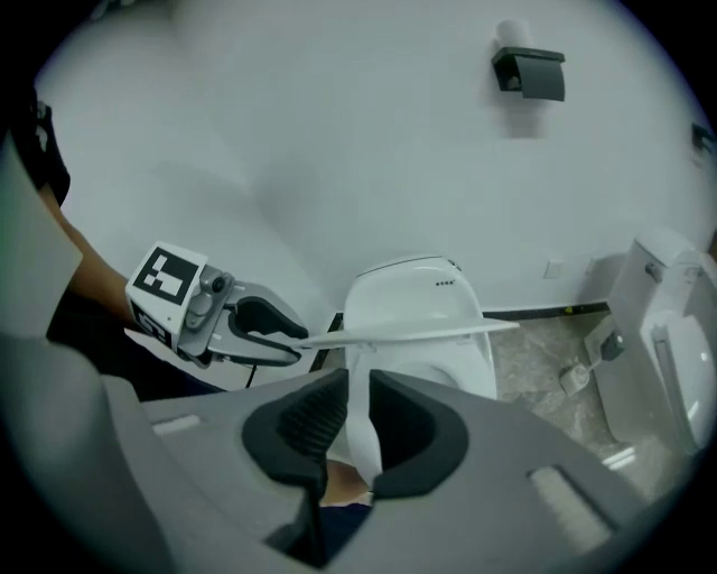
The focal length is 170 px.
i need the depth for the spot at 319,186
Give it in inches. A rough figure will do. 25
Which one is more in the foreground, the spot at 308,308 or the spot at 296,370? spot at 296,370
Identify whichever of the spot at 487,193 and the spot at 338,284 lies farther from the camera. spot at 338,284
The spot at 279,304 or the spot at 280,195: which one is farther away from the camera? spot at 280,195
How far off is the spot at 487,193 from the spot at 319,186? Give it in inches. A rough figure will do. 24
Compute the norm of the vector from the spot at 308,308 to the spot at 279,304. Give it in inches. A rough figure will do. 35
